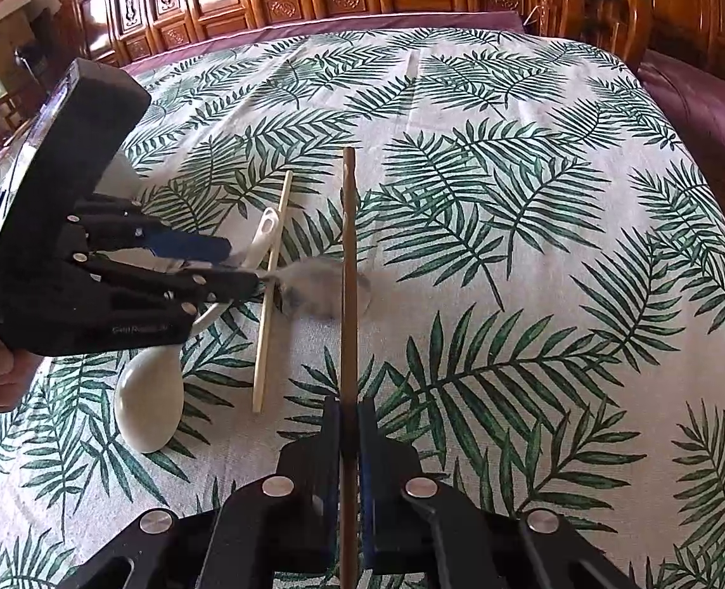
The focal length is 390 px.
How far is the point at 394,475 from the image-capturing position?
85 millimetres

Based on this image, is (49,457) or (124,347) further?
(49,457)

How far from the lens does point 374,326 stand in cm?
21.1

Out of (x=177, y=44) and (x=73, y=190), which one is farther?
(x=177, y=44)

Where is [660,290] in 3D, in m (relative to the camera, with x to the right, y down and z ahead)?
(0.192, -0.006, 0.199)

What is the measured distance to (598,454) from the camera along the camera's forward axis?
0.152 metres

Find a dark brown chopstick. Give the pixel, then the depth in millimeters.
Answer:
(349, 280), 149 millimeters

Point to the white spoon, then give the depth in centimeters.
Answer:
(148, 394), 17.7 centimeters

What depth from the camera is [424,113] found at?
34.0cm

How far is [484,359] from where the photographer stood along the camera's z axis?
19.1cm

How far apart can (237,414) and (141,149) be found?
1.236ft

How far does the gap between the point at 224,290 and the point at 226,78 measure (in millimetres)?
444

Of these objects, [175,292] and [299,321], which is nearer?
[175,292]

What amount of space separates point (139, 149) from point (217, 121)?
0.107 m

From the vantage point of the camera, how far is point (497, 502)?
0.148m

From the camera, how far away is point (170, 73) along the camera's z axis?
1.918ft

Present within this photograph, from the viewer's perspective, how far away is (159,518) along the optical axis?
6.5cm

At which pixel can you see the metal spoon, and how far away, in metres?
(319,290), 0.229 metres

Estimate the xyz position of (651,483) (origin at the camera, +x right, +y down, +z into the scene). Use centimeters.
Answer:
(14.4, 9.0, 13.6)

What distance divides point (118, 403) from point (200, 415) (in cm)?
4.7
